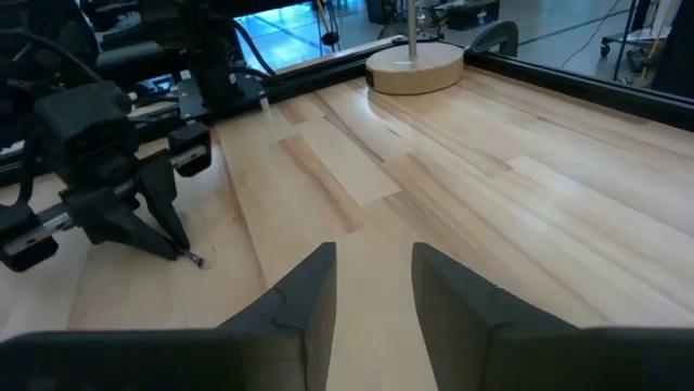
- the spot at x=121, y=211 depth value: 27.9 cm
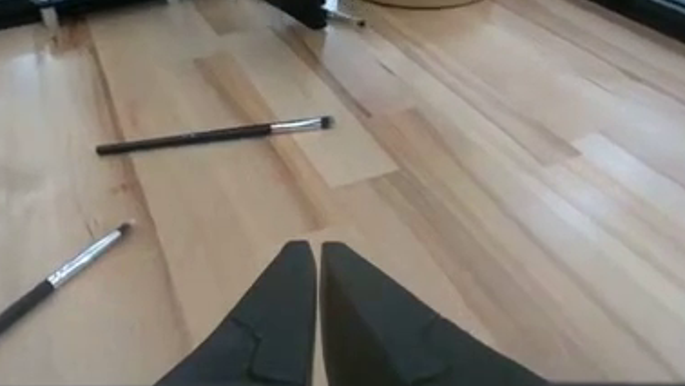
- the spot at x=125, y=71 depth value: 40.5 cm
